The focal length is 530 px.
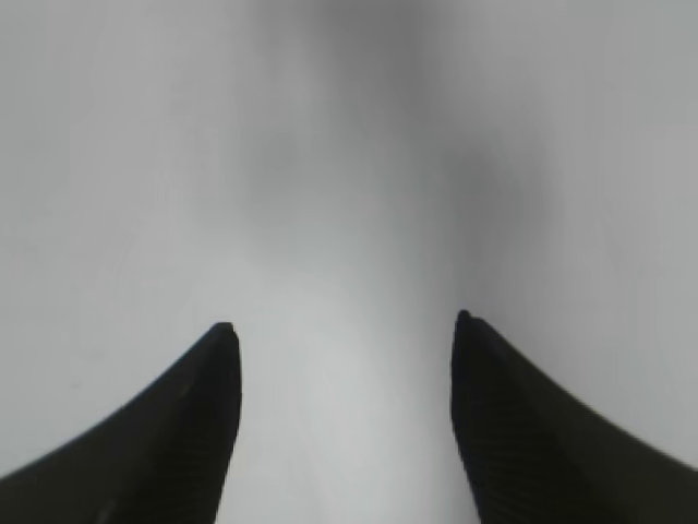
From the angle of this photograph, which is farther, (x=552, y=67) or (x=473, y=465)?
(x=552, y=67)

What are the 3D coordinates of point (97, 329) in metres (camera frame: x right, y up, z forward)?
(-0.119, -0.041, 0.253)

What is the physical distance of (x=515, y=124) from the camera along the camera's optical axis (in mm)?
241

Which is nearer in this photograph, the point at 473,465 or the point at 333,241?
the point at 473,465

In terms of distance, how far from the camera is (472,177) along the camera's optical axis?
0.244 m

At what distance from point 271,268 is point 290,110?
0.237ft

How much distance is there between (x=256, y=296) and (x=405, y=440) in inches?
3.95

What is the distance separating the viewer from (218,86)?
0.239 m

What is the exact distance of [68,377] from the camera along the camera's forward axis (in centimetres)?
25.6

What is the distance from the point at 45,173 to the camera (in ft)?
0.796

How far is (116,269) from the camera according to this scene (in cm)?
24.9

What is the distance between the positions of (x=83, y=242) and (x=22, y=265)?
0.030 m

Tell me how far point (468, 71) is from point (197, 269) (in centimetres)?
15.2

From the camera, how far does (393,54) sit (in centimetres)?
23.8

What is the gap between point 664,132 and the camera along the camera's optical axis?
242 millimetres

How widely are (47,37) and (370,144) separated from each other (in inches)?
5.85

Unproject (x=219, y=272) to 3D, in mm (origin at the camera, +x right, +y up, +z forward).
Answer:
(-61, -14, 249)

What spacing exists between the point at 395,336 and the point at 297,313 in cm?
4.8

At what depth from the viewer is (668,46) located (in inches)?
9.35

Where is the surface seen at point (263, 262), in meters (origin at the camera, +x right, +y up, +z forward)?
(-0.041, -0.009, 0.249)
